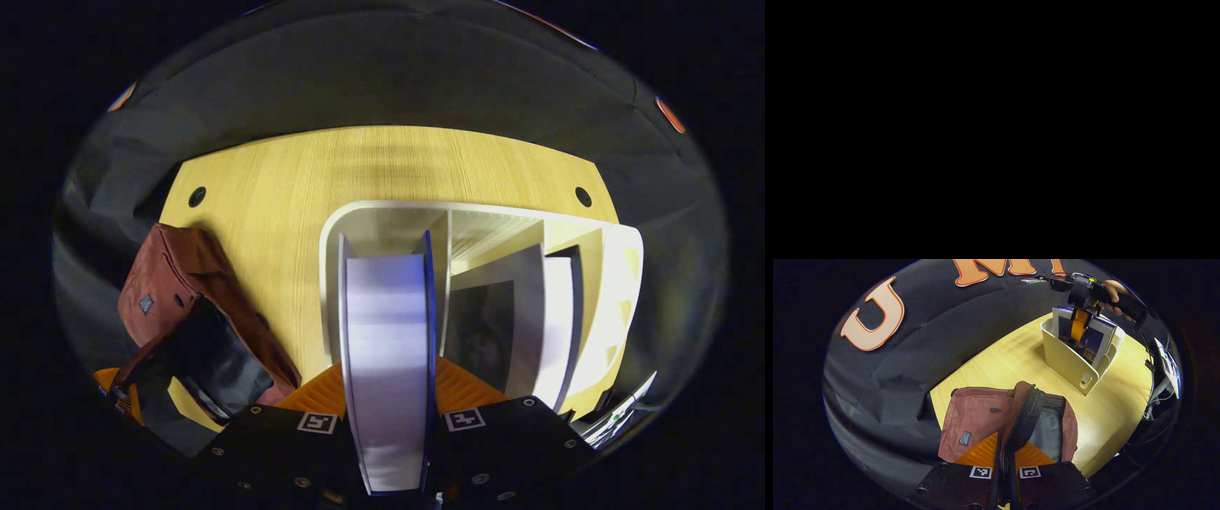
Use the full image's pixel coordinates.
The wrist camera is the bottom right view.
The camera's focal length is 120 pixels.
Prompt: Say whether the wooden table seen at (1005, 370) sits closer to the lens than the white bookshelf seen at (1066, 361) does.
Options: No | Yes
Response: No

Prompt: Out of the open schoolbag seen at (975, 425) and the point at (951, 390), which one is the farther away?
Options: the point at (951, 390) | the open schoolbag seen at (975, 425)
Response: the point at (951, 390)

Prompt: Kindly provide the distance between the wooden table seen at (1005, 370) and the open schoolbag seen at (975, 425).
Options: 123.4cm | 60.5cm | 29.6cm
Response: 29.6cm

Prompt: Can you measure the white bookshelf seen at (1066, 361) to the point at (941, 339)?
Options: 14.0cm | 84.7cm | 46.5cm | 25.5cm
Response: 46.5cm

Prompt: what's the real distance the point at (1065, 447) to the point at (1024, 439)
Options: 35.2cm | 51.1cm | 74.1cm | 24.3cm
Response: 24.3cm

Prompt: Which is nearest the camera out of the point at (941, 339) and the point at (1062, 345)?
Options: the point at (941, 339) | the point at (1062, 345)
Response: the point at (1062, 345)

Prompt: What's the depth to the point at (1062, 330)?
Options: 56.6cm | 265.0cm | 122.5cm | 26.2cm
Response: 26.2cm

